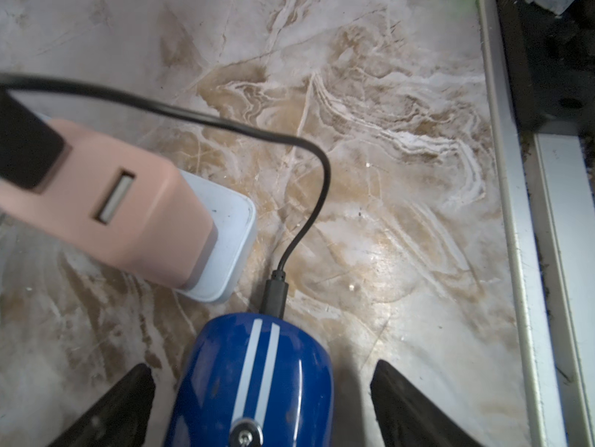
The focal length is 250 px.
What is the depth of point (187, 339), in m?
0.114
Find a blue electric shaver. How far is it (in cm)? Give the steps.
Position in the image: (254, 386)
Edge pixels: (182, 379), (332, 379)
Size in pixels = 332 − 182 = 150 px
True size ≈ 5.0 cm
Depth = focal length × true size / size in pixels = 250 × 5.0 / 150 = 8.3 cm
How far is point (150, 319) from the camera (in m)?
0.117
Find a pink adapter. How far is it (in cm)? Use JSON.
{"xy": [111, 209], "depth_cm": 5.4}
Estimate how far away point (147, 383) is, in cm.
9.0
